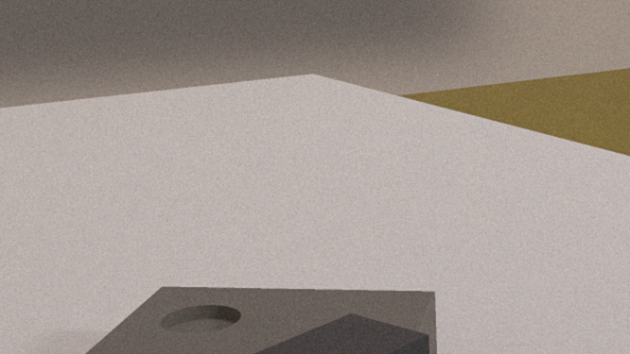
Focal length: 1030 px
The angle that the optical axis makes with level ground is 12°.
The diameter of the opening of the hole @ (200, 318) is 3 cm.
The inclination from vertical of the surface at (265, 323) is 90°.
